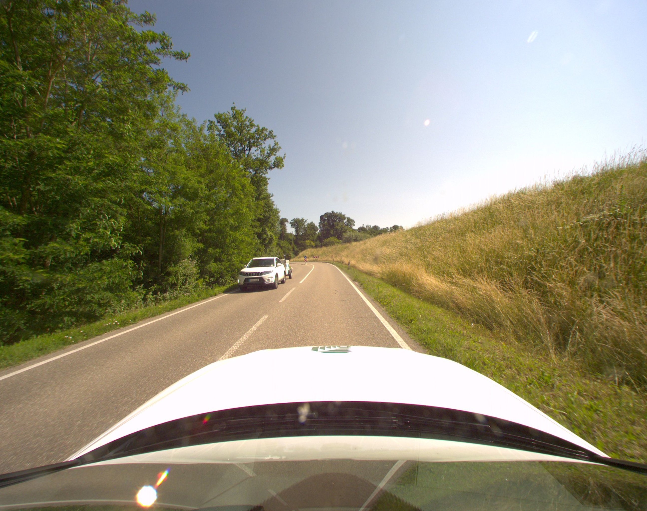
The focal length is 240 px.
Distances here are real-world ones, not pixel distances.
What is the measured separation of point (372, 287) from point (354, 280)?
164 inches

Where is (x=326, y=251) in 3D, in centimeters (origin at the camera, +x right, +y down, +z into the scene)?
(-57, -63, 7124)

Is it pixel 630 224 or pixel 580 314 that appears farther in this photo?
pixel 630 224

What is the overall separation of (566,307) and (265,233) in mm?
30243

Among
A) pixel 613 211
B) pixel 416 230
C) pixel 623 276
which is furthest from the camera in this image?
pixel 416 230

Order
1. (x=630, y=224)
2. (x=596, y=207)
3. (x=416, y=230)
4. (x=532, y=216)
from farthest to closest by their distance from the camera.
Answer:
1. (x=416, y=230)
2. (x=532, y=216)
3. (x=596, y=207)
4. (x=630, y=224)

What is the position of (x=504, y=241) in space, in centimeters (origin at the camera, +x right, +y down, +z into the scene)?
(617, -45, 844)

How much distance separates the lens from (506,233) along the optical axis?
28.1 ft

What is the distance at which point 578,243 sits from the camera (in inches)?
235

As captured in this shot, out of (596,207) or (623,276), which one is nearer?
(623,276)

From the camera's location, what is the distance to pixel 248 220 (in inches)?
782

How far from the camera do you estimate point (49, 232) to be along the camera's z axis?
23.2 ft

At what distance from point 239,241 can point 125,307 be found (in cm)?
886

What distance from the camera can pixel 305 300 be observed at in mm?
8266

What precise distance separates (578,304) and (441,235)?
11.9 metres

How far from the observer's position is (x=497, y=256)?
8143 mm

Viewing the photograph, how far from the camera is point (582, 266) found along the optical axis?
16.4 feet

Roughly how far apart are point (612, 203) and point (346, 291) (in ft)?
26.5

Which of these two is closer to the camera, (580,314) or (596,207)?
(580,314)

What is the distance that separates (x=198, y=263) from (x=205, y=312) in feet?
31.9

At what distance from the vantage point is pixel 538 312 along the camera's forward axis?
5.08m

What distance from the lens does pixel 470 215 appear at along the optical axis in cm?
1441

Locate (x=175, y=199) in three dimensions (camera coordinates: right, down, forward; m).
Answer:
(-7.43, -2.62, 11.79)
